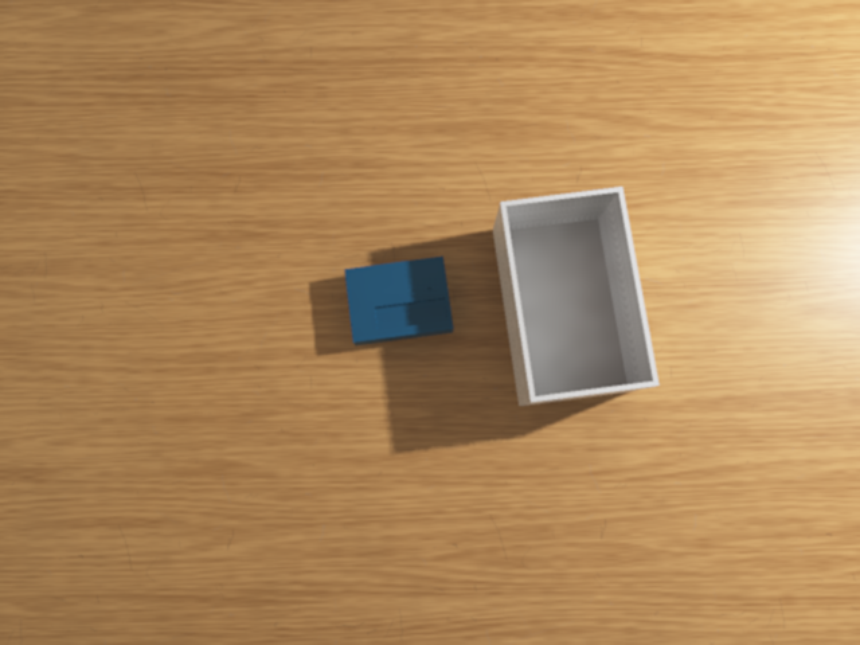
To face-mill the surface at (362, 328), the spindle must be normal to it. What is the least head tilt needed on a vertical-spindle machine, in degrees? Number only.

0

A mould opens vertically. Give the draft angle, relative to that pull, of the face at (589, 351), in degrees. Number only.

90

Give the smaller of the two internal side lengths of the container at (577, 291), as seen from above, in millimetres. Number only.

116

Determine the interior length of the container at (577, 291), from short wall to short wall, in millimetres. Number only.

194

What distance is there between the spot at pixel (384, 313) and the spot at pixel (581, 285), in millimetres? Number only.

222

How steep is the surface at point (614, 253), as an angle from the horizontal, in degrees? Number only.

90

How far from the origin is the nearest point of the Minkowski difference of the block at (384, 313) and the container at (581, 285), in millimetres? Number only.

61

